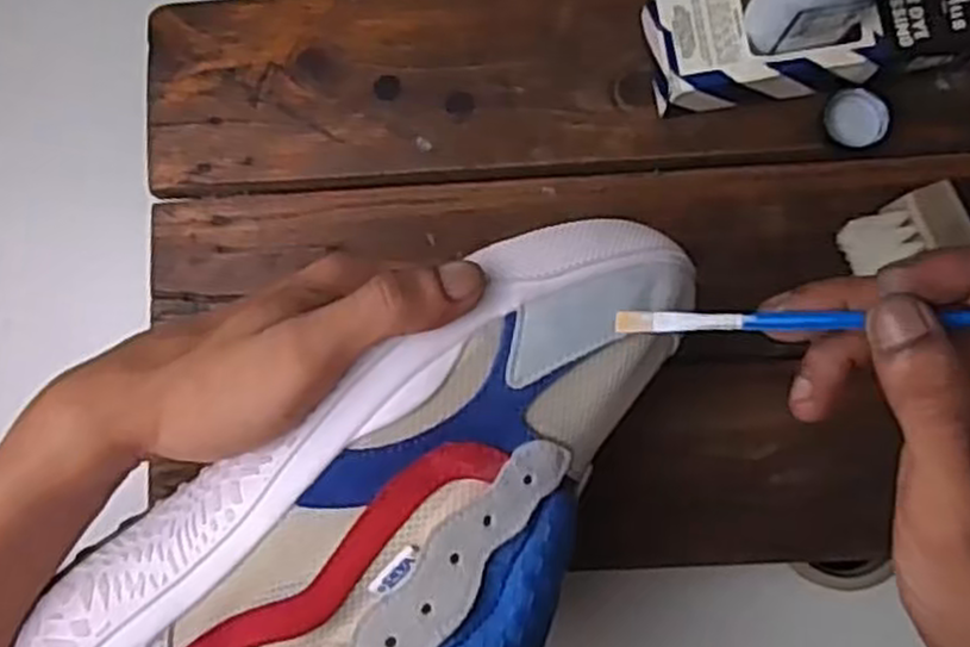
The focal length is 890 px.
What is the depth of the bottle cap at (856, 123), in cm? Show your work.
Endpoints: (822, 119), (891, 119)
Real size ≈ 3.2 cm
Apparent size = 891 - 822 = 69 px
Depth = focal length * real size / apparent size = 890 * 3.2 / 69 = 41.3 cm
